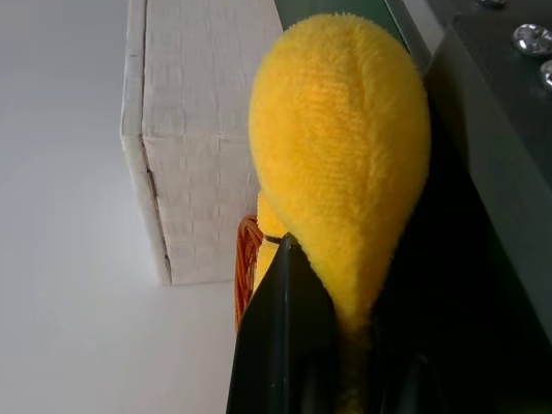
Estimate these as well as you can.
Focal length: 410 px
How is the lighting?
The light is soft and uneven, with a pale left side and deep shadow at the lower right.

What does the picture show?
A fuzzy yellow object is close to the camera by dark gripper parts, with a white woven-textured box and a brown wicker-like item behind it.

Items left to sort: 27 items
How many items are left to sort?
27 items

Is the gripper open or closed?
Hard to tell; the yellow object blocks the view.

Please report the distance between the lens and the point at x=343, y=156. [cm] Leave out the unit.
6.6

